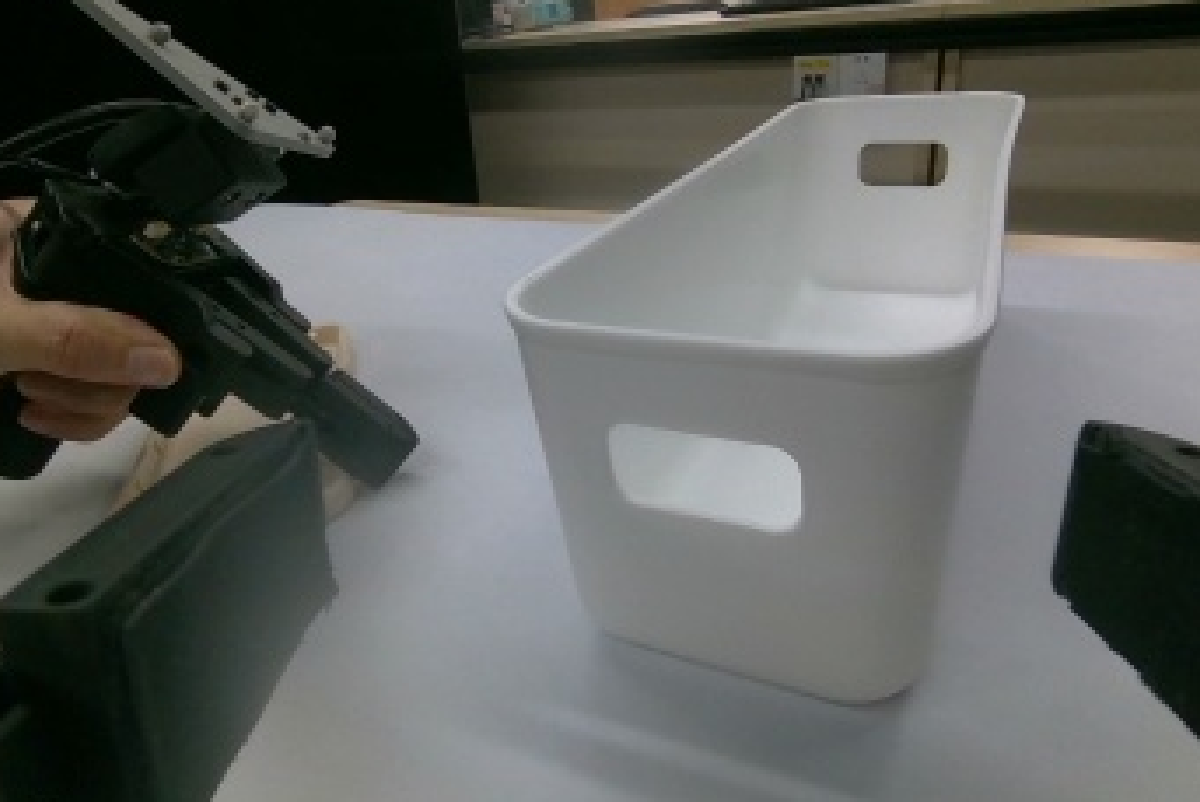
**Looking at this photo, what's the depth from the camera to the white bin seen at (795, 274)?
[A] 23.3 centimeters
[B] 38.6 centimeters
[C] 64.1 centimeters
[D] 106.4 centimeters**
B

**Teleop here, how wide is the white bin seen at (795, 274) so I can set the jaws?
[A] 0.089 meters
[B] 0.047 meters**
A

